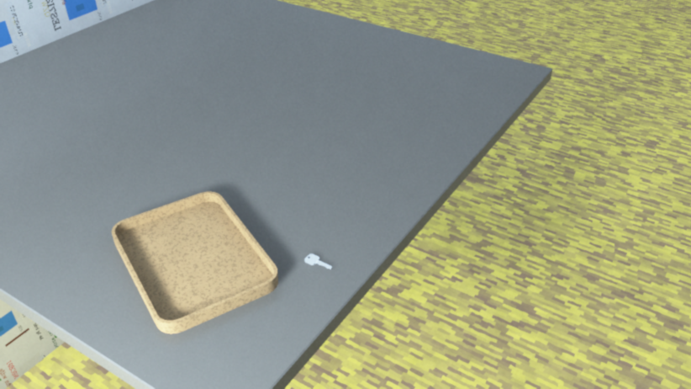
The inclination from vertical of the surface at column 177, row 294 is 90°.
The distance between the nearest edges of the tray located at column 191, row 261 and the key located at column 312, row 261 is 4.9cm.
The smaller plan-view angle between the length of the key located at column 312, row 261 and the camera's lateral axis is 34°.
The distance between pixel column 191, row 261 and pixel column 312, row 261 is 18.2cm.
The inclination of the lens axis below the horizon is 37°.
